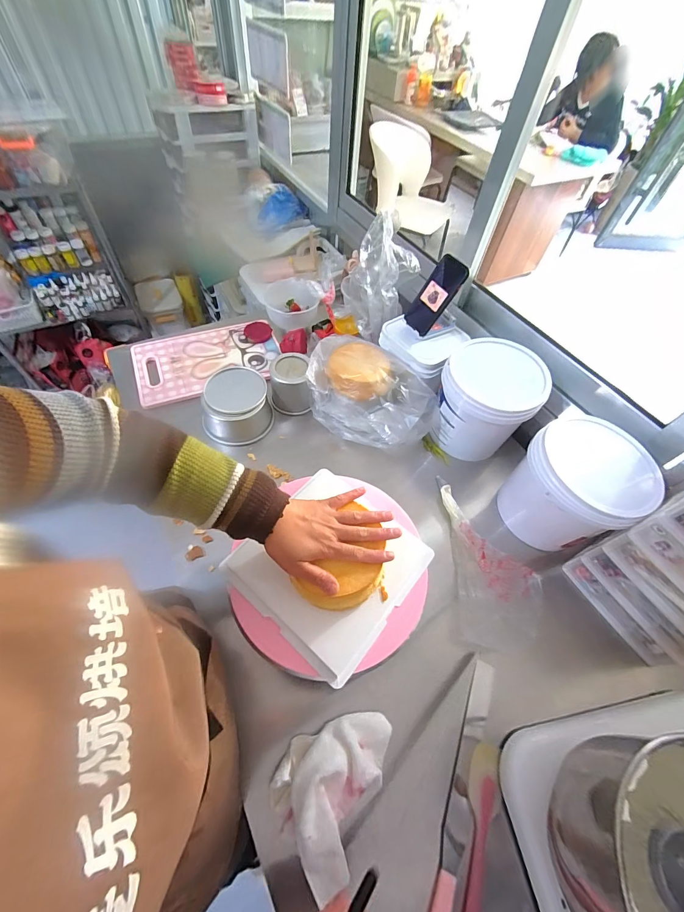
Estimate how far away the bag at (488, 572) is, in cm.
66.1
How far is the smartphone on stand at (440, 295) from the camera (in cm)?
76.4
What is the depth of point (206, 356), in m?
0.890
